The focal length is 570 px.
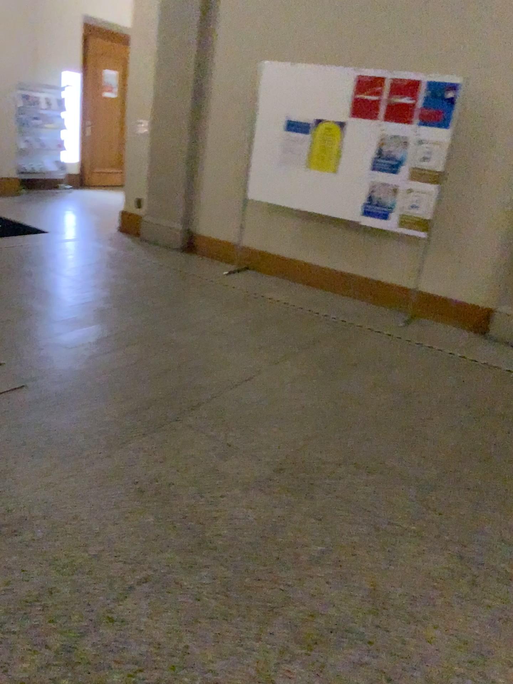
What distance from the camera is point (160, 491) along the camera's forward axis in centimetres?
227

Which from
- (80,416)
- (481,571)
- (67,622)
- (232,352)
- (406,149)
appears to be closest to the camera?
(67,622)

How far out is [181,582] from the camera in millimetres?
1826

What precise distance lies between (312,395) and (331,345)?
94cm

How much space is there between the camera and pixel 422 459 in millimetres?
2779

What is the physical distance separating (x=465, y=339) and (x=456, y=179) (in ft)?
4.37

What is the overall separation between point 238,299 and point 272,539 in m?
3.10

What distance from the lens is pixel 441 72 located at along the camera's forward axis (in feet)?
14.9

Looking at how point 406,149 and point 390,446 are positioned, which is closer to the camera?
point 390,446

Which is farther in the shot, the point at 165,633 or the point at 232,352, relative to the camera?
the point at 232,352

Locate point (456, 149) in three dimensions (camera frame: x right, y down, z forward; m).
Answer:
(1.65, -1.52, 4.64)

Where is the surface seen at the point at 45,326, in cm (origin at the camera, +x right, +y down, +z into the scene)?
(-140, -6, 378)

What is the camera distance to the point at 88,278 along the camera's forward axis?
4.96 metres

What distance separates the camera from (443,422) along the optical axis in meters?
3.20

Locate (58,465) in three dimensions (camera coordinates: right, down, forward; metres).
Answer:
(-0.82, 0.54, 2.35)

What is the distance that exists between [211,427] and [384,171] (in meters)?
2.92

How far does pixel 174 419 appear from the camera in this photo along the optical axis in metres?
2.83

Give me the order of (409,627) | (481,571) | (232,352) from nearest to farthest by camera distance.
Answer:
(409,627), (481,571), (232,352)

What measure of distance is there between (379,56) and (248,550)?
4.31m

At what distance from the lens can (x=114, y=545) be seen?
1946 mm

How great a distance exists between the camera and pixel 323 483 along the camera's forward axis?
247 cm

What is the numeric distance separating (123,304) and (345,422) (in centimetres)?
216

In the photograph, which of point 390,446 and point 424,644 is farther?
point 390,446
